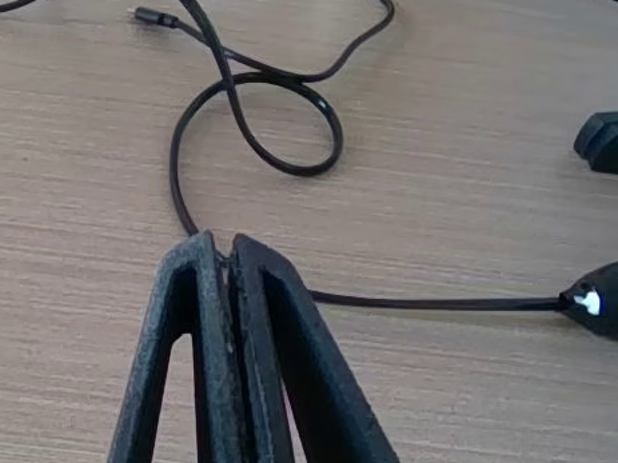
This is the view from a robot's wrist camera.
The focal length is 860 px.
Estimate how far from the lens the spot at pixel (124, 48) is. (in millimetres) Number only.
393
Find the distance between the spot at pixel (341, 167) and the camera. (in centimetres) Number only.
36.9
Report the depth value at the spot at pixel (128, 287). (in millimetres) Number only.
299
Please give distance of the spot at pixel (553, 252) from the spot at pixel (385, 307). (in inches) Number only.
3.2
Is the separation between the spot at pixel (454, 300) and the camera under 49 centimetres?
yes
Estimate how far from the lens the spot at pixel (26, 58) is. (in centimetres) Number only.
37.4
